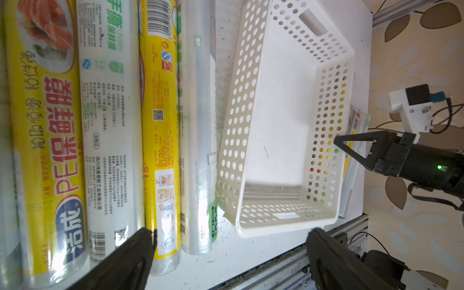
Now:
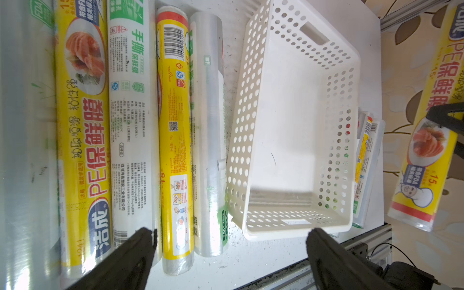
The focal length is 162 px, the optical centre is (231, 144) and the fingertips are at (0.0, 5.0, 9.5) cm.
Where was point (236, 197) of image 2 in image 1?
[228, 192]
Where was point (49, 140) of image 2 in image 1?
[0, 126]
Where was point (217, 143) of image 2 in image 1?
[207, 135]
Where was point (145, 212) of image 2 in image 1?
[126, 211]
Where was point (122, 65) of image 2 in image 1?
[95, 39]
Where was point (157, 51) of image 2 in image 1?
[139, 25]
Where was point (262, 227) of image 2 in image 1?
[254, 222]
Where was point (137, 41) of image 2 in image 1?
[114, 10]
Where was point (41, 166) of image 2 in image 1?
out of view
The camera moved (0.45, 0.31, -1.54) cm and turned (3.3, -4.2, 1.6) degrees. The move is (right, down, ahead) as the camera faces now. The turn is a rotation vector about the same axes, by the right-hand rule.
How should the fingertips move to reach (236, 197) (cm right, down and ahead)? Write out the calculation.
Match in image 1: (228, 192)
Lens distortion: small
With the camera's turn undone = (228, 192) rotated by (-3.3, 4.2, -1.6) degrees = (241, 202)
Disparity in x = 241 - 236 = 5 px, too small to triangulate
Depth by eye ≈ 22.4 cm
Right of the camera ≈ 0.7 cm
Down from the camera ≈ 6.8 cm
Offset = (right, down, depth) - fingertips = (0.7, 6.8, 22.4) - (0.0, 5.0, 9.5) = (0.7, 1.8, 12.9) cm
Between the fingers? no
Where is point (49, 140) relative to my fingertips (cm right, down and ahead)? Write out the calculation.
Match in image 1: (0, 126)
Lens distortion: small
With the camera's turn undone = (0, 126) rotated by (-3.3, 4.2, -1.6) degrees = (33, 142)
Disparity in x = 33 - 49 = -16 px
Pixels from centre = 33 - 231 = -198 px
Depth = (focal length · move right - pixels from centre · move ahead) / disparity = (162 · 0.45 - (-198) · (-1.54)) / (-16) = (72.9 - 304.92) / (-16) = -232.02 / (-16) = 14.5 cm
Right of the camera = (x - centre x) · depth / focal length = (49 - 231) · 14.5 / 162 = -16.3 cm
Down from the camera = (y - centre y) · depth / focal length = (140 - 144) · 14.5 / 162 = -0.4 cm
Offset = (right, down, depth) - fingertips = (-16.3, -0.4, 14.5) - (0.0, 5.0, 9.5) = (-16.3, -5.4, 5.0) cm
Between the fingers? no
